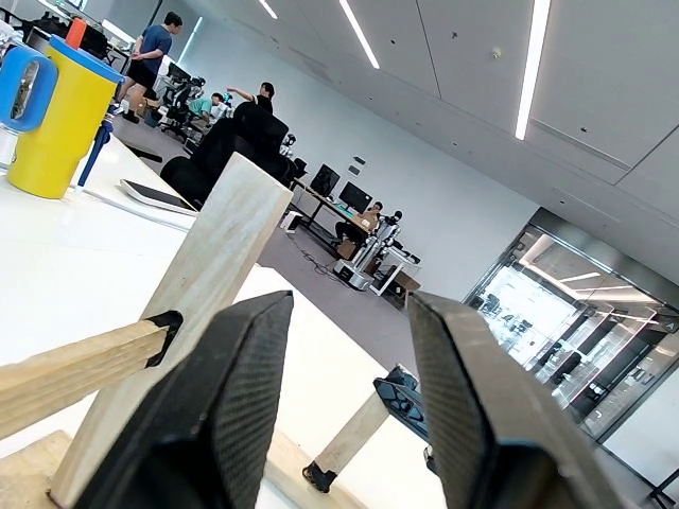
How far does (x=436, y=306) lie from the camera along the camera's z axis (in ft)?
0.262

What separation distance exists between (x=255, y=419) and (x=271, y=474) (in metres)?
0.274

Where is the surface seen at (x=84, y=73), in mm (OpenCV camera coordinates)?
(-344, -269, 419)

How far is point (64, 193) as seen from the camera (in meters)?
0.494

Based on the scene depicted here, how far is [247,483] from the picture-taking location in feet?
0.220

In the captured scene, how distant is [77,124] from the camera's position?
446mm

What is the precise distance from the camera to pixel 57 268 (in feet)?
1.185

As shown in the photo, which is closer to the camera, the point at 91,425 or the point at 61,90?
the point at 91,425

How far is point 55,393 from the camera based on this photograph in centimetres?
11.6

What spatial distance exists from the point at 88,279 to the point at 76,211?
186 millimetres

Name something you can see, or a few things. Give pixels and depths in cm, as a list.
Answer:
- upright leg [220, 246]: 17.6 cm

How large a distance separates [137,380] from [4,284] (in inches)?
9.97

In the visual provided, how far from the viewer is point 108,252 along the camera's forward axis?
0.447 m

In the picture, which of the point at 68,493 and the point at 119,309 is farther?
the point at 119,309

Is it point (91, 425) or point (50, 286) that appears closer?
point (91, 425)

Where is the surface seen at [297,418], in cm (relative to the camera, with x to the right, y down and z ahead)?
(-5.8, 16.9, 38.5)

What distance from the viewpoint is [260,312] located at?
77mm

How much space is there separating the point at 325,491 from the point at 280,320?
288 millimetres
